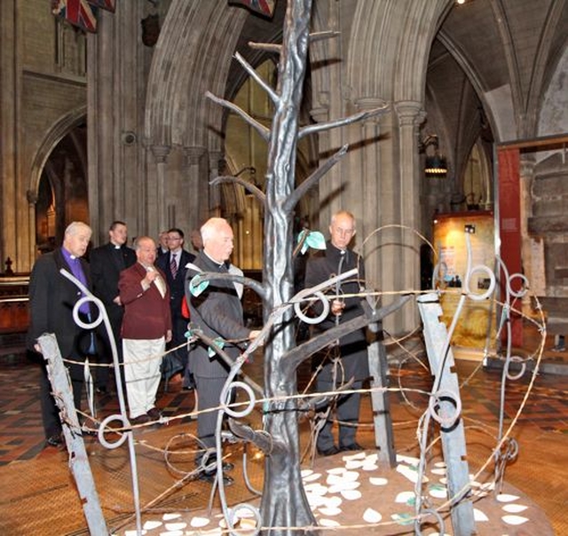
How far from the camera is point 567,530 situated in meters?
2.28

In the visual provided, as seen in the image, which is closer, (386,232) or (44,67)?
(386,232)

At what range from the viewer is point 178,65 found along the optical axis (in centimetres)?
1004

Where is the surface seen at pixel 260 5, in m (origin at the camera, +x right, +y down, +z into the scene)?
(-0.32, -3.57, 8.37)

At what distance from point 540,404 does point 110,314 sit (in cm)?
368

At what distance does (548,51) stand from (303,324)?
861 centimetres

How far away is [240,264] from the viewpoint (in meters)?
20.8

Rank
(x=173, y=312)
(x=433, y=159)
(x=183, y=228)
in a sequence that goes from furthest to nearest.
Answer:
(x=433, y=159) → (x=183, y=228) → (x=173, y=312)

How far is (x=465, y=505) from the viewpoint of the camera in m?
1.94

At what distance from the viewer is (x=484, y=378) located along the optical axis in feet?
19.5

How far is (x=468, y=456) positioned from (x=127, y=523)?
5.76 ft

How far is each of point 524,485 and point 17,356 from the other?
7.34 metres

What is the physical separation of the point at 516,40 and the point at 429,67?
4.42 m

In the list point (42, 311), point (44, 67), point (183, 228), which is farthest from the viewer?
point (44, 67)

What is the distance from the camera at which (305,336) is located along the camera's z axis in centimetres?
864

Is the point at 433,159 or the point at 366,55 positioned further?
the point at 433,159

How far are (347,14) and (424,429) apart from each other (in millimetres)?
6373

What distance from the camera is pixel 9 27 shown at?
16766 millimetres

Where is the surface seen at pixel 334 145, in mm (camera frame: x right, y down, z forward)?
(564, -1384, 6922)

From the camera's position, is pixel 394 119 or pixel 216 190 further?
pixel 216 190

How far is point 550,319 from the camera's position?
462 inches

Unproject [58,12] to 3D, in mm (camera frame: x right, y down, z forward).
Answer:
(-3326, -3757, 9055)

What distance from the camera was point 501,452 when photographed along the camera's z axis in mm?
3146
